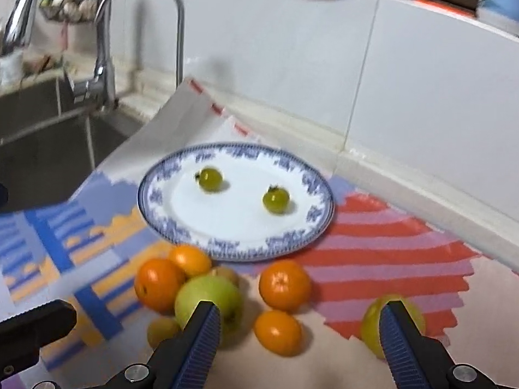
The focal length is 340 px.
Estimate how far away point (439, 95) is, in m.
0.323
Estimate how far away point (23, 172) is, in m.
0.497
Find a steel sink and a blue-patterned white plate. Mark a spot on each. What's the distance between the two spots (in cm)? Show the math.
Steel sink: at (23, 147), depth: about 47.8 cm
Blue-patterned white plate: at (186, 218), depth: about 33.3 cm
Gap across the image: about 44.2 cm
Depth gap = 47.8 - 33.3 = 14.5 cm
Distance = sqrt(gap across the image^2 + depth gap^2) = sqrt(44.2^2 + 14.5^2) = 46.5 cm
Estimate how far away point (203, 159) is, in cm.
41.9
